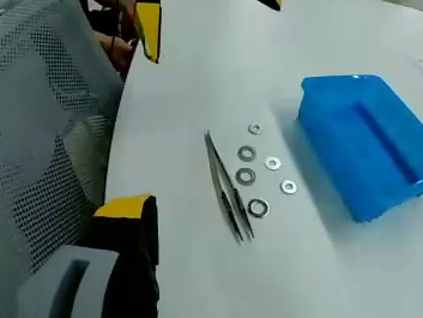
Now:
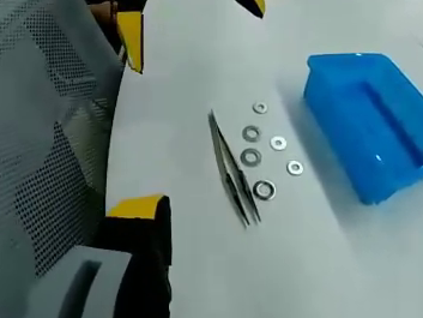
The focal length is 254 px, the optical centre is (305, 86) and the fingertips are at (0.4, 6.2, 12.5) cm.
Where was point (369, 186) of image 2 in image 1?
[361, 204]
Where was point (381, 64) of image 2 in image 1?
[375, 85]
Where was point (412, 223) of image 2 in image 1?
[405, 240]
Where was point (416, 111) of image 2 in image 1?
[409, 130]
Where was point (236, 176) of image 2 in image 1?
[231, 194]
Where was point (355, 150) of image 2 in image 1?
[347, 170]
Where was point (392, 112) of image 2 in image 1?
[385, 132]
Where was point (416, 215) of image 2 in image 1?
[408, 231]
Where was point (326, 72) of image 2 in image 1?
[320, 94]
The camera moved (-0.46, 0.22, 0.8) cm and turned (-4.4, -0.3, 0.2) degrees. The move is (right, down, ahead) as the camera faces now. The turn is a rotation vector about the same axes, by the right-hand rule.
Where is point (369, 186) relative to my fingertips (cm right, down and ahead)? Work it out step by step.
Same point in image 1: (361, 204)
Lens distortion: too large to triangulate
Estimated depth ≈ 20.5 cm
Right of the camera ≈ 5.6 cm
Down from the camera ≈ 8.7 cm
From the fingertips = (right, down, depth) − fingertips = (5.6, 8.7, 20.5) − (0.4, 6.2, 12.5) = (5.2, 2.5, 8.0) cm
Between the fingers? no
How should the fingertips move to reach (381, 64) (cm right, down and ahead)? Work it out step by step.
Same point in image 1: (375, 85)
Lens distortion: small
Corrected for the turn = (375, 85) rotated by (4.4, 0.3, -0.2) degrees = (377, 65)
Parallax in x = 377 − 381 = -4 px, too small to triangulate
Estimated depth ≈ 33.1 cm
Right of the camera ≈ 10.3 cm
Down from the camera ≈ -3.1 cm
From the fingertips = (right, down, depth) − fingertips = (10.3, -3.1, 33.1) − (0.4, 6.2, 12.5) = (9.9, -9.3, 20.6) cm
Between the fingers? no
